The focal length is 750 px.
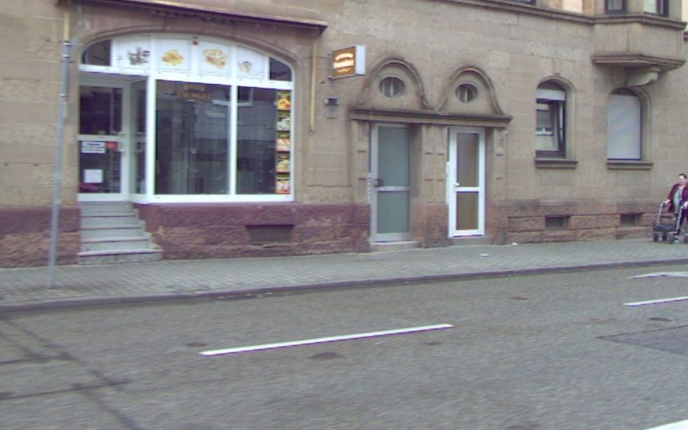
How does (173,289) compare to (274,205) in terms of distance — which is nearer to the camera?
(173,289)

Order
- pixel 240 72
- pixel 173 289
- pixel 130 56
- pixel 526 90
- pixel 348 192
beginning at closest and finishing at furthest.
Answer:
pixel 173 289 → pixel 130 56 → pixel 240 72 → pixel 348 192 → pixel 526 90

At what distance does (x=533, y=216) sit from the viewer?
57.2ft

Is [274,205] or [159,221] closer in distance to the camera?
[159,221]

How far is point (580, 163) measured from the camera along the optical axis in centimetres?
1851

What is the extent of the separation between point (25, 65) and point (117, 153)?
238 cm

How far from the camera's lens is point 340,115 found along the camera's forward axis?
553 inches

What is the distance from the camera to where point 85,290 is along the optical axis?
8855mm

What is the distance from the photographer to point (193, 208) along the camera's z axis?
478 inches

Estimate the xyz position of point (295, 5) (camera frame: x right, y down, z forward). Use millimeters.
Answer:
(-871, -3587, 13285)

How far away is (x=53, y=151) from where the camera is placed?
1067 cm

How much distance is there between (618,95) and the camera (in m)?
19.6

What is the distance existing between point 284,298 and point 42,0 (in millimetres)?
5632

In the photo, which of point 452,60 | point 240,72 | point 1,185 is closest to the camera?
point 1,185

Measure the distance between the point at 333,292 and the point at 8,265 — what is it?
14.9ft

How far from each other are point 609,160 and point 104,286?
13.8 metres

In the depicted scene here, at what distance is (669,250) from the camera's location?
1646 centimetres

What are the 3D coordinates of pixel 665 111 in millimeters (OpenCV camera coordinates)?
(8041, -2565, 20628)

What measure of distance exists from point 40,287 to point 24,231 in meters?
2.06

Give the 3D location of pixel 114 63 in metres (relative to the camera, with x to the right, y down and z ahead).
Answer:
(-3.62, -2.29, 11.39)

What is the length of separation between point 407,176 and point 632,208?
24.3ft

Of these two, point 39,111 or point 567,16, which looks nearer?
point 39,111

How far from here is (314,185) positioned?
13770 mm
